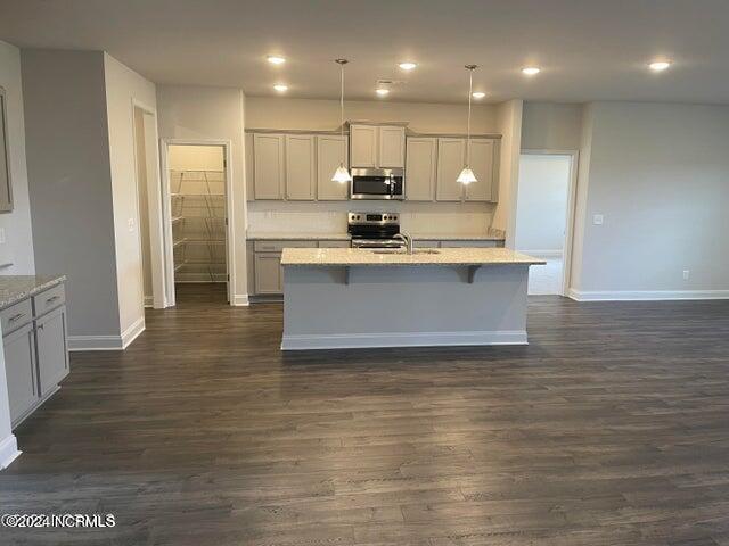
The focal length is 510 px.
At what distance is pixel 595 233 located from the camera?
6.96 metres

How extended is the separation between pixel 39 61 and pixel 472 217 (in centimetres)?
540

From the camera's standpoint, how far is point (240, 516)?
92.3 inches

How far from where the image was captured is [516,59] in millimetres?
4480

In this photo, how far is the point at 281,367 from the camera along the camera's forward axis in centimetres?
432

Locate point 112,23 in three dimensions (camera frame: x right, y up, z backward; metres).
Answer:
(-1.75, 1.74, -3.54)

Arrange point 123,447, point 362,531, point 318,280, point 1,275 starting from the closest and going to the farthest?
point 362,531
point 123,447
point 1,275
point 318,280

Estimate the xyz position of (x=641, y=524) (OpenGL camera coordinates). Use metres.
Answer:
(1.27, -1.15, -2.33)

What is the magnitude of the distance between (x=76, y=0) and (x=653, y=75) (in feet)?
16.5

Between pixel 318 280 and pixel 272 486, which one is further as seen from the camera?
pixel 318 280

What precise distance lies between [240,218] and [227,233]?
27 cm

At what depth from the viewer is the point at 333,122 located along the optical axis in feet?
22.6

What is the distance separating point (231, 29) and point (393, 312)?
108 inches

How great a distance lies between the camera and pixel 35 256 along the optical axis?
14.6 feet

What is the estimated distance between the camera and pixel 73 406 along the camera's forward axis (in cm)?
349

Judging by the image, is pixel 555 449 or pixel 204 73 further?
pixel 204 73

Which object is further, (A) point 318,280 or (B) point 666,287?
(B) point 666,287

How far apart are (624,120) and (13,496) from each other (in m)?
7.41

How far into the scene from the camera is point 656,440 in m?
3.13

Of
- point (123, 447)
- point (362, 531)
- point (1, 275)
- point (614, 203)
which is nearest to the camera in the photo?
point (362, 531)

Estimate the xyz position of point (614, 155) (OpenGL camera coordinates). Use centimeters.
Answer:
(335, 158, -683)

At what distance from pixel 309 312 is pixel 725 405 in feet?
11.0

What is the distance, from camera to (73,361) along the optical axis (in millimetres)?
4398
